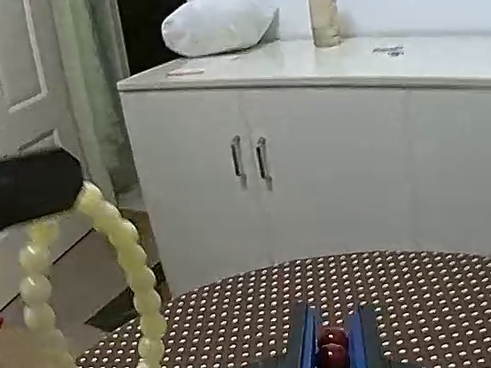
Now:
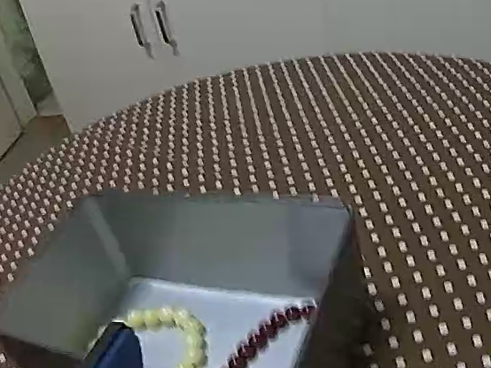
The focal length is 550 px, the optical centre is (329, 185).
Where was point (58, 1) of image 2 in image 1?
[161, 117]
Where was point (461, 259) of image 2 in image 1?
out of view
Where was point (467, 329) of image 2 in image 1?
out of view
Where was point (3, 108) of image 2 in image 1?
hidden
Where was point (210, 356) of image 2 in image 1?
out of view
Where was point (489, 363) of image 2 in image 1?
out of view
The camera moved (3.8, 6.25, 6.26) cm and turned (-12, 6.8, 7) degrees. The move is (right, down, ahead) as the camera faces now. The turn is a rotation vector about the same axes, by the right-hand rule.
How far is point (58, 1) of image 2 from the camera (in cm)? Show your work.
Same point in image 1: (161, 117)
Lens distortion: too large to triangulate
Depth by eye ~ 111.1 cm
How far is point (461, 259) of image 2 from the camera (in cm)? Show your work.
Same point in image 1: out of view, so can't triangulate
Depth by eye ~ 27.4 cm
